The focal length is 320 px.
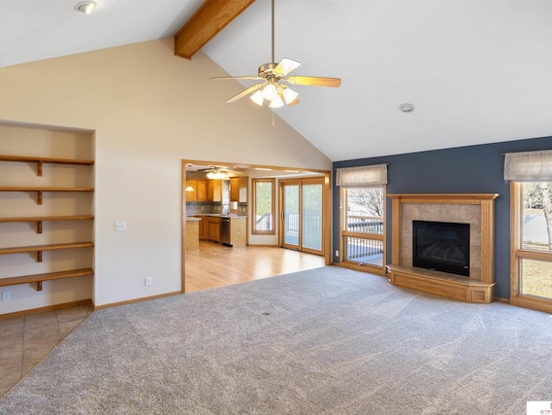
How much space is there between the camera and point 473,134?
469 cm

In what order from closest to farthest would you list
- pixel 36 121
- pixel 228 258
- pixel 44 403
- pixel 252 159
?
pixel 44 403
pixel 36 121
pixel 252 159
pixel 228 258

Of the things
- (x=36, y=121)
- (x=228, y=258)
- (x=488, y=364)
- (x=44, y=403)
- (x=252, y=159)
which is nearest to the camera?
(x=44, y=403)

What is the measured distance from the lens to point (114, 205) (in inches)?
166

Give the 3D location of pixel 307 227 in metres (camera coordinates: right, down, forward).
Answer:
(0.86, 0.57, 8.91)

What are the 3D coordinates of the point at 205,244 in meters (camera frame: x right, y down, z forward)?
(-2.28, 1.18, 10.11)

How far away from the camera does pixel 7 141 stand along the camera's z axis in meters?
3.77

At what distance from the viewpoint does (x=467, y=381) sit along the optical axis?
104 inches

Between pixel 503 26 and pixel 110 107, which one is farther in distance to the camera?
pixel 110 107

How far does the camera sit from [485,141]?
475 cm

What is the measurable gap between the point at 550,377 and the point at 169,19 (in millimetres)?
5393

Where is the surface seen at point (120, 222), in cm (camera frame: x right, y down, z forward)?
(-212, 20, 428)

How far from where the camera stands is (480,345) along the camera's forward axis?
329cm

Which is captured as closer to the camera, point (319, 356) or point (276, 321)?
point (319, 356)

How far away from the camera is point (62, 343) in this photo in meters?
3.21

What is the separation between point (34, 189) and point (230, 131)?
2.84 m

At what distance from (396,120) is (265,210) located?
5521 millimetres

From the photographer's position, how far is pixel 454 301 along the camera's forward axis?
15.2 feet

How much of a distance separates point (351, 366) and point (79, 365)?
8.00 feet

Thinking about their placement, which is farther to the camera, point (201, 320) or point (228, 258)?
point (228, 258)

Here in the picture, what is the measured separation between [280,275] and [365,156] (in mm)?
2895

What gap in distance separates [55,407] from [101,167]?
278 centimetres

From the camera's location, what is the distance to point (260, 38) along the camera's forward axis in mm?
4266
